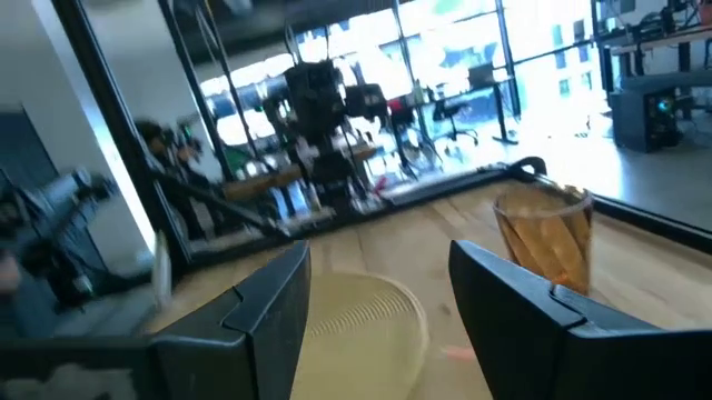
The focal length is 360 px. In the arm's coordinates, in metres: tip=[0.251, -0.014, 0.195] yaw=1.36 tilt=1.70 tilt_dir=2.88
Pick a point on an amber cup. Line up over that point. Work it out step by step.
Amber cup: at (545, 238)
Going straight down, the gripper lands: below the picture
Offset right in the picture: about 0.134 m
Offset up in the picture: about 0.210 m
Picture right, in the arm's axes = (cos(yaw), sin(yaw)) = (cos(1.36), sin(1.36)) = (0.209, 0.978)
Picture up, in the arm's axes = (-sin(yaw), cos(yaw)) = (-0.978, 0.209)
Move = offset right * picture right + offset up * picture up = 0.134 * (0.209, 0.978) + 0.210 * (-0.978, 0.209) = (-0.177, 0.175) m
New position = tip + move = (0.251, -0.014) + (-0.177, 0.175) = (0.074, 0.161) m
Distance to move = sqrt((-0.177)^2 + 0.175^2) = 0.249 m
Already lined up (within 0.02 m)? 0.249 >= 0.02, so no
